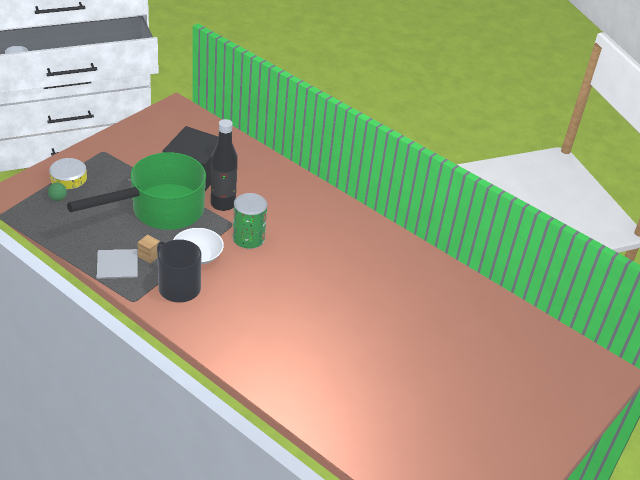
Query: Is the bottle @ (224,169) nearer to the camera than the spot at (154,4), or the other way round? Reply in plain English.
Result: Of the spot at (154,4) and the bottle @ (224,169), the one in front from the camera's view is the bottle @ (224,169).
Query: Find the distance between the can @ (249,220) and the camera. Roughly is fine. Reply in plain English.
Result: From the lens, the can @ (249,220) is about 2.2 m away.
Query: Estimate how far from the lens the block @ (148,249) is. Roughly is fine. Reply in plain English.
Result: The distance from the camera to the block @ (148,249) is 2.1 m.
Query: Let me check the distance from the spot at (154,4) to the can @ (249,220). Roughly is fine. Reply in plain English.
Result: The spot at (154,4) and the can @ (249,220) sit about 2.4 m from each other.
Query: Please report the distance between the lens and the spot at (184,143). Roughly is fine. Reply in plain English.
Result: From where the picture was taken, the spot at (184,143) is about 2.4 m away.
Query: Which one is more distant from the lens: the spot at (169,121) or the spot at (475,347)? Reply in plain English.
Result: Looking at the spot at (169,121) and the spot at (475,347), the one further back is the spot at (169,121).
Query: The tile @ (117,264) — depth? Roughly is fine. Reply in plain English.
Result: The camera depth at the tile @ (117,264) is 2.1 m.
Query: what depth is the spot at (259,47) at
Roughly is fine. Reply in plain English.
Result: The spot at (259,47) appears at a camera distance of 4.1 m.
